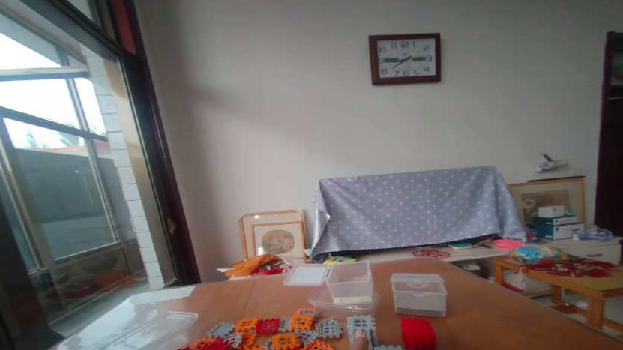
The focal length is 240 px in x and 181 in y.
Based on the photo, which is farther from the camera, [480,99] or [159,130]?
[480,99]

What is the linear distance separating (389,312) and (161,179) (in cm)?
158.9

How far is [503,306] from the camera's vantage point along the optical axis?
0.489 metres

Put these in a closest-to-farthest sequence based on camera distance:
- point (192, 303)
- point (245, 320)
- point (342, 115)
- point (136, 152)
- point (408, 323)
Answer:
1. point (408, 323)
2. point (245, 320)
3. point (192, 303)
4. point (136, 152)
5. point (342, 115)

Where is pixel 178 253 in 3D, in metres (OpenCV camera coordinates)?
(-0.899, 0.701, 1.526)

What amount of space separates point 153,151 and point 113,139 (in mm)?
284

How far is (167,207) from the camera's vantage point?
5.119 feet

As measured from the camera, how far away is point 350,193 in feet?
5.259

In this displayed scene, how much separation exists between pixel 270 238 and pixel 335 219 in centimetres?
57.2

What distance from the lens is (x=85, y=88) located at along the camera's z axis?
3.152 m

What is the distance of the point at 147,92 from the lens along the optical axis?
1.616 meters

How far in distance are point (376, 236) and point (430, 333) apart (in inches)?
49.86

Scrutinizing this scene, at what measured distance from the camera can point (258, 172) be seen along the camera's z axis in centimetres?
195.7

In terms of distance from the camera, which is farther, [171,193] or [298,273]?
[171,193]

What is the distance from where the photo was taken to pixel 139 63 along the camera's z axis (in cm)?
160.8

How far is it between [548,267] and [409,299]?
53.14 inches

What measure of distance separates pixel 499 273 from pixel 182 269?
2.156 metres

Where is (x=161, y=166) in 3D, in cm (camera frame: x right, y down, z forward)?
(-93.6, -5.1, 157.4)

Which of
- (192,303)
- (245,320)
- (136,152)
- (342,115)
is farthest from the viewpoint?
(342,115)

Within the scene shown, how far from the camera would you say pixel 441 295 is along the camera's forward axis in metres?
0.483

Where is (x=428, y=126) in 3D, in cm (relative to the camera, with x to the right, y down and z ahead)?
(95.3, -50.4, 207.8)

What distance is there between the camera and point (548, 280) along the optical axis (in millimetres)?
1153
